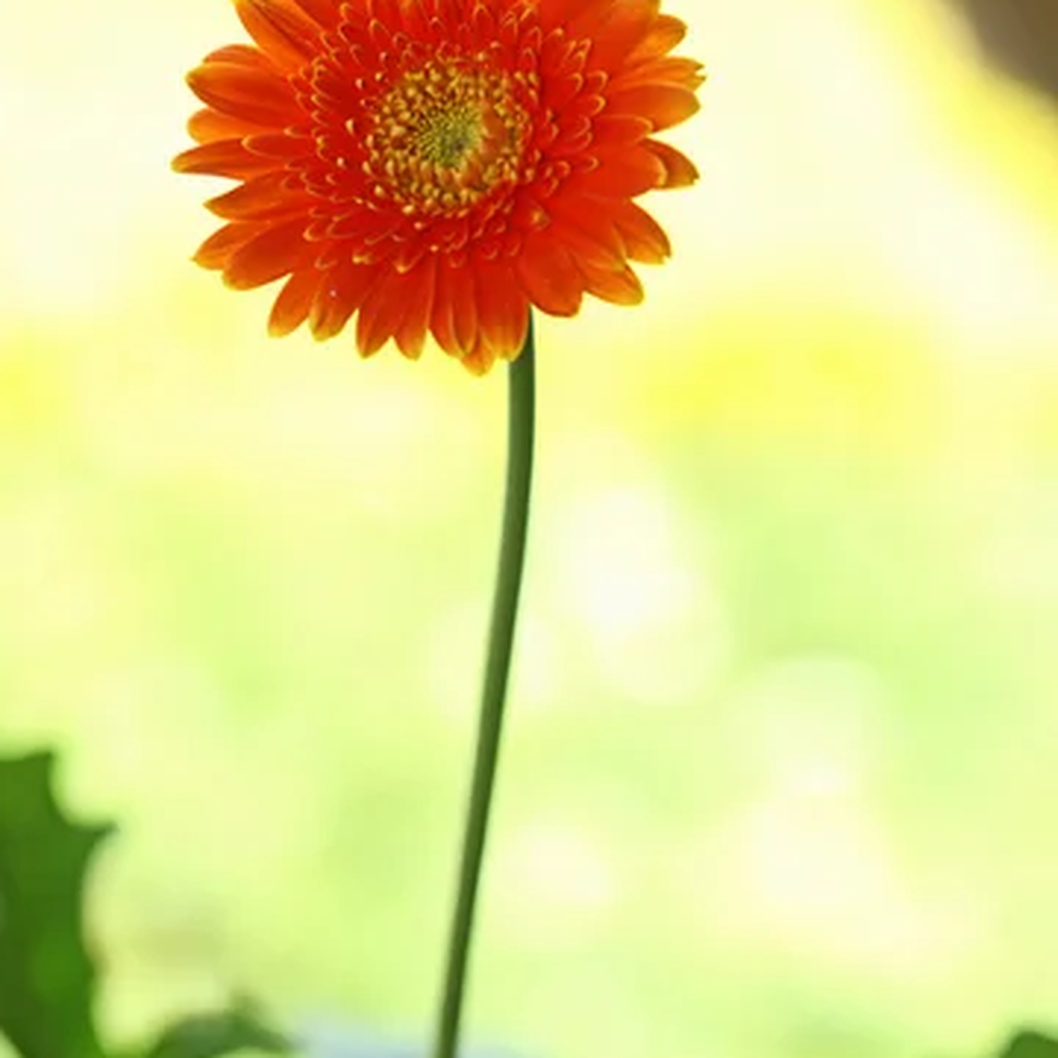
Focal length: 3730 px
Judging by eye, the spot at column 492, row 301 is 23.9 inches from the camera.
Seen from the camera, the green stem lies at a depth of 25.6 inches.
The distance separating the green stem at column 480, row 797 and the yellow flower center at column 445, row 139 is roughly 4.6 inches.
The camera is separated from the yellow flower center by 24.3 inches.
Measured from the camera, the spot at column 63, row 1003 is 31.4 inches away.
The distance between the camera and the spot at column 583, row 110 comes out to 24.0 inches.
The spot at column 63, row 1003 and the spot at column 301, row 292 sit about 9.4 inches from each other.
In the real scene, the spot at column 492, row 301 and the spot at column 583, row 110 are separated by 1.4 inches, point to point.
